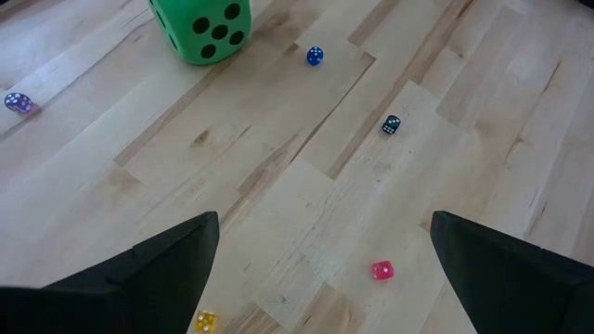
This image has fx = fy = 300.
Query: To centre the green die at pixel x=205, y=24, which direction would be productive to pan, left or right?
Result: Left.
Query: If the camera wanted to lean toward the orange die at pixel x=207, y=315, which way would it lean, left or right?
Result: Left.
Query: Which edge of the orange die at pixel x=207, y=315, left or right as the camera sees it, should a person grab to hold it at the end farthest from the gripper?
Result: Left.
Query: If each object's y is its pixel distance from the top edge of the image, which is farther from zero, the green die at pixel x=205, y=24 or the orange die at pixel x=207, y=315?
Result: The orange die.
